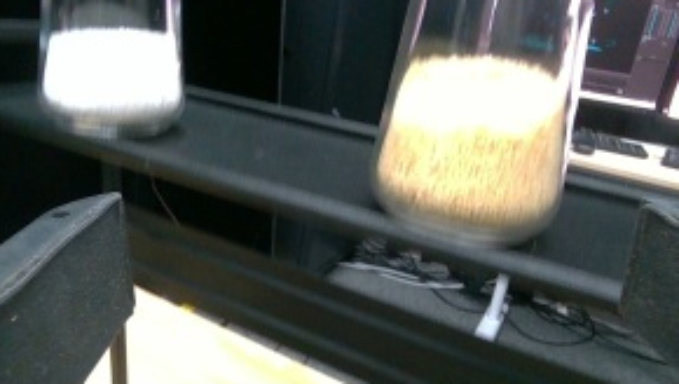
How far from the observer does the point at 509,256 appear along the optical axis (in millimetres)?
144

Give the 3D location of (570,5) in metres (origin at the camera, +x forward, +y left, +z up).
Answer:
(0.138, -0.063, 0.051)

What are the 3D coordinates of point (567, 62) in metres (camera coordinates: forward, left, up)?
(0.144, -0.065, 0.037)

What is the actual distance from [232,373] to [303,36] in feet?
4.001

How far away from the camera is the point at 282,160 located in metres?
0.209

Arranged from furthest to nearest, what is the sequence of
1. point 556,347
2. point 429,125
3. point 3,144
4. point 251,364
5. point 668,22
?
point 556,347
point 668,22
point 3,144
point 251,364
point 429,125

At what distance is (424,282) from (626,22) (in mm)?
1176

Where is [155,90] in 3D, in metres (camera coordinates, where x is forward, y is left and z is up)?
(0.213, 0.078, 0.043)

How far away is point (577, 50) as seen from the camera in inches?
5.73

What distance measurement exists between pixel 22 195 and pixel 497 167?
131.6 cm

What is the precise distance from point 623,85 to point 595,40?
0.505 ft

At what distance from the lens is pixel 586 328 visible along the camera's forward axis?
1876 mm

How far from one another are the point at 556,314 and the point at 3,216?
5.983 feet

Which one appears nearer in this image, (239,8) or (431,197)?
(431,197)

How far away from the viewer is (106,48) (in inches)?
7.81

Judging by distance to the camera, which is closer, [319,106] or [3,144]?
[3,144]

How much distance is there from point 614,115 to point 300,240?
47.80 inches

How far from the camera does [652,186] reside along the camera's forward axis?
1157 millimetres

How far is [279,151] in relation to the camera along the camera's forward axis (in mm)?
222

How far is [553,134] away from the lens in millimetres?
147

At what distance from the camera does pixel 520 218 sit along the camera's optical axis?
14.9cm

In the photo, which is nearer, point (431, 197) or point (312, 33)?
point (431, 197)

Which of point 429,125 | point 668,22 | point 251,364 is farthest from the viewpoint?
point 668,22
